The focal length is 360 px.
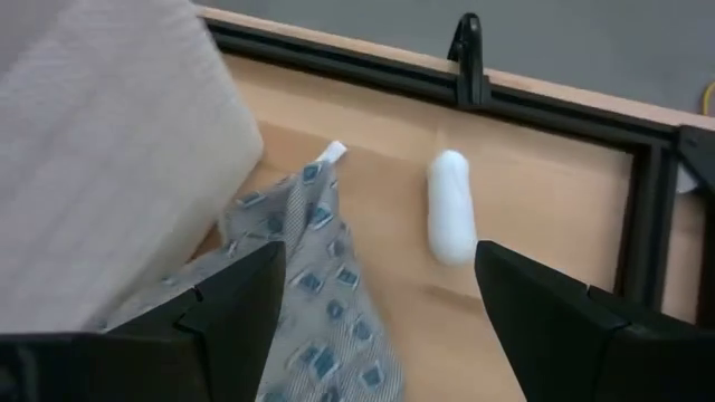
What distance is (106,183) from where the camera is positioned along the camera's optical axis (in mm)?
159

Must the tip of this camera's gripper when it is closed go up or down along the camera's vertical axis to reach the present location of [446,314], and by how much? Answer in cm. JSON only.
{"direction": "down", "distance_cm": 6.3}

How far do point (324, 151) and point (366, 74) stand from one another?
0.241 feet

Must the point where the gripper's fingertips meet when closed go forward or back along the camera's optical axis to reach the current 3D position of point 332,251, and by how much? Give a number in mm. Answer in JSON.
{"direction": "forward", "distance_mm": 121}

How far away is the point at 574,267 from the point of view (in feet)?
0.851

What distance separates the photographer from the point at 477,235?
10.63 inches

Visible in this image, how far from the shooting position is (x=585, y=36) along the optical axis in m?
0.326

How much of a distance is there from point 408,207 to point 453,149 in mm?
59

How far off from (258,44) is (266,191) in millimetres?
144

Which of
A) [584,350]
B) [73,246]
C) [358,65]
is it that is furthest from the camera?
[358,65]

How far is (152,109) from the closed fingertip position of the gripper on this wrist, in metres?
0.126

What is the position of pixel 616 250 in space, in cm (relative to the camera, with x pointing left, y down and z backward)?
(-18.8, 3.7, -26.0)

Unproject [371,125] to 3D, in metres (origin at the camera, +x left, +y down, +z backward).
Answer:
(-0.013, -0.061, -0.298)

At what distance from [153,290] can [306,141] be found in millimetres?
154

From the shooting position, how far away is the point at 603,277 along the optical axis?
0.841 ft

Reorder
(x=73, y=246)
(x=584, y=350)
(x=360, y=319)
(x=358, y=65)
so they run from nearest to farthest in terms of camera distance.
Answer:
(x=584, y=350), (x=73, y=246), (x=360, y=319), (x=358, y=65)

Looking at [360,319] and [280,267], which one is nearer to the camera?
[280,267]

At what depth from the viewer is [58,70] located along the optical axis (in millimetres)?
113

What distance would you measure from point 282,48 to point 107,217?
204 millimetres

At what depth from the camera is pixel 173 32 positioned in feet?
0.480

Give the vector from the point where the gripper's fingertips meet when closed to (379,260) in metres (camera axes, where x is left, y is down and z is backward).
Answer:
(-0.007, 0.026, -0.161)

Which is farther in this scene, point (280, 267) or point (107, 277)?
point (107, 277)

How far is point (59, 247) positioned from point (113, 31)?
3.77 inches

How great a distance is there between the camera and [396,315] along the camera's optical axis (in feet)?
0.851

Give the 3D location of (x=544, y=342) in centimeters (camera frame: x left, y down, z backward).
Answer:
(-4.0, 3.0, -7.6)

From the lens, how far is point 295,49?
31.4cm

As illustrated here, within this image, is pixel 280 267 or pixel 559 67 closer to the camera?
pixel 280 267
